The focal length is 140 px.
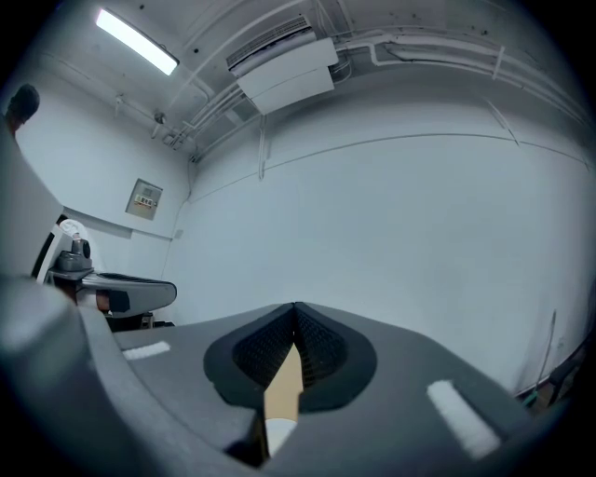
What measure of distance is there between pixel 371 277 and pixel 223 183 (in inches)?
74.05

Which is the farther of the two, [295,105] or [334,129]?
[295,105]

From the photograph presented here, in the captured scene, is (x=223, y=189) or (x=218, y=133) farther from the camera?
(x=218, y=133)

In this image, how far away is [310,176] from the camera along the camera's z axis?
106.7cm

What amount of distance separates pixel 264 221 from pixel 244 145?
4.212 feet

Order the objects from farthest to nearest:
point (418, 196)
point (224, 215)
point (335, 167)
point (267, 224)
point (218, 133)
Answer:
point (218, 133)
point (224, 215)
point (267, 224)
point (335, 167)
point (418, 196)

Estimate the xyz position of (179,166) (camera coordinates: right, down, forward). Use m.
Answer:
(-2.135, -1.256, 1.946)

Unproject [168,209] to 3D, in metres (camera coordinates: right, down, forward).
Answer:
(-2.140, -0.442, 1.825)

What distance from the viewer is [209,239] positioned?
56.83 inches

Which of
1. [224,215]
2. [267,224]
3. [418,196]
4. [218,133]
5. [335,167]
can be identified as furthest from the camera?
[218,133]

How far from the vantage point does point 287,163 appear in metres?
1.213

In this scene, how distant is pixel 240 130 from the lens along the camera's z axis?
5.969 ft

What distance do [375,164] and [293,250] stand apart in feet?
2.752

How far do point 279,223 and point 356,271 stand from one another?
64.8 centimetres

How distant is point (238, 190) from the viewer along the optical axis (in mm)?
1435

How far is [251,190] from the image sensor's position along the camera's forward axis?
1332 mm

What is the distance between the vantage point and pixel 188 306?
4.448ft

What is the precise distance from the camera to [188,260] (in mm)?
1558

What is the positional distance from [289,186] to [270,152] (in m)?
0.572

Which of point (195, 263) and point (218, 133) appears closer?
point (195, 263)

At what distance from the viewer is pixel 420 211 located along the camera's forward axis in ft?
2.199

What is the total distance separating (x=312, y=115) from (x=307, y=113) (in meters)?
0.110

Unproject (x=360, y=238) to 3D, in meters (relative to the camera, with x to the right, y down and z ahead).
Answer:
(0.375, 0.018, 0.797)
